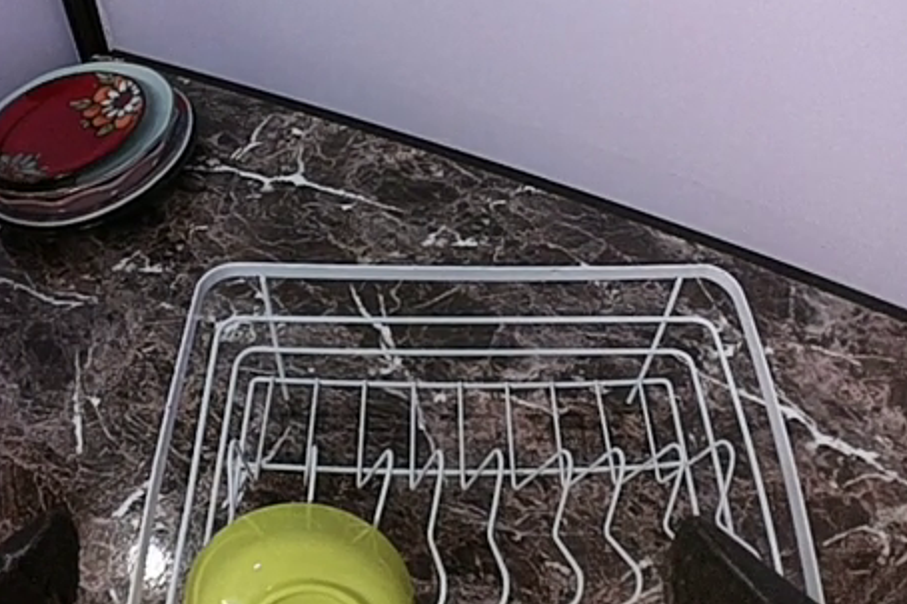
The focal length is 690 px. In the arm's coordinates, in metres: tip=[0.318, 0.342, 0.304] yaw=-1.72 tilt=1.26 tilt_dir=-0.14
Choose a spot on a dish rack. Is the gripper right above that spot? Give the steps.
Dish rack: pixel (524, 421)
Going straight down, the gripper lands: below the image
Gap right in the image ~ 0.091 m
Gap up in the image ~ 0.186 m
Image right, in the arm's axes = (cos(yaw), sin(yaw)) = (cos(-1.72), sin(-1.72)) = (-0.149, -0.989)
Image up, in the arm's axes = (-sin(yaw), cos(yaw)) = (0.989, -0.149)
Move = gap right * image right + gap up * image up = 0.091 * (-0.149, -0.989) + 0.186 * (0.989, -0.149) = (0.170, -0.118) m
Target = tip + move = (0.318, 0.342) + (0.170, -0.118) = (0.488, 0.224) m
Length of the move = sqrt(0.170**2 + (-0.118)**2) = 0.207 m
Lined up (within 0.02 m)? 0.207 >= 0.02, so no
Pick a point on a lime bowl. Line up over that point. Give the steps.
Lime bowl: pixel (298, 595)
Going straight down, the gripper lands: below the image
Gap right in the image ~ -0.035 m
Gap up in the image ~ 0.043 m
Image right, in the arm's axes = (cos(yaw), sin(yaw)) = (cos(-1.72), sin(-1.72)) = (-0.149, -0.989)
Image up, in the arm's axes = (-sin(yaw), cos(yaw)) = (0.989, -0.149)
Move = gap right * image right + gap up * image up = -0.035 * (-0.149, -0.989) + 0.043 * (0.989, -0.149) = (0.048, 0.028) m
Target = tip + move = (0.318, 0.342) + (0.048, 0.028) = (0.366, 0.370) m
Length of the move = sqrt(0.048**2 + 0.028**2) = 0.056 m
Lined up already (within 0.02 m)? 0.056 >= 0.02, so no
